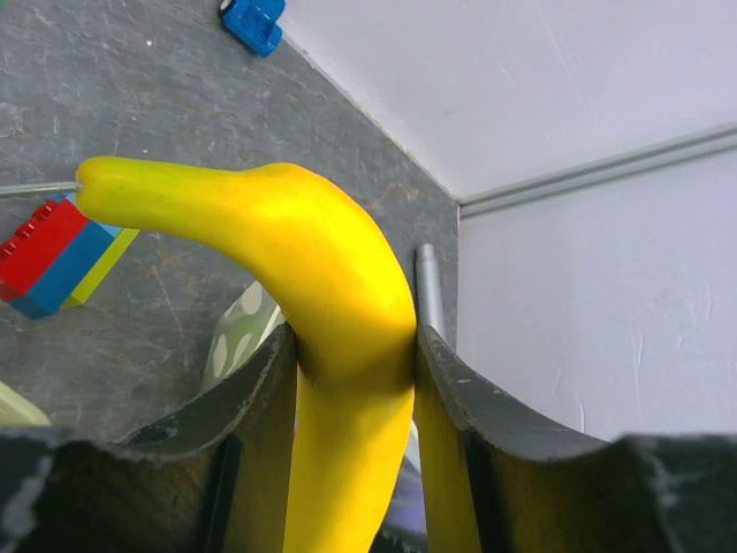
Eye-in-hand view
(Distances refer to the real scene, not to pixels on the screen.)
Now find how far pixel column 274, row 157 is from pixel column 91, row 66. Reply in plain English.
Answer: Looks like 18.2 centimetres.
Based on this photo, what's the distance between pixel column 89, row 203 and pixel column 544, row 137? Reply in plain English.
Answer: Close to 69.8 centimetres.
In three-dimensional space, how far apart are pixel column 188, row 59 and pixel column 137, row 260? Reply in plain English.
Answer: They're about 19.5 centimetres apart.
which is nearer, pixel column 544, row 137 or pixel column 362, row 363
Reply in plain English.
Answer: Going with pixel column 362, row 363.
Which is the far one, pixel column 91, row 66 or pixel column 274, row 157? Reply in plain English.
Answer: Pixel column 274, row 157 is more distant.
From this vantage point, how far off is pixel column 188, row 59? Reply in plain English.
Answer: About 44.1 centimetres from the camera.
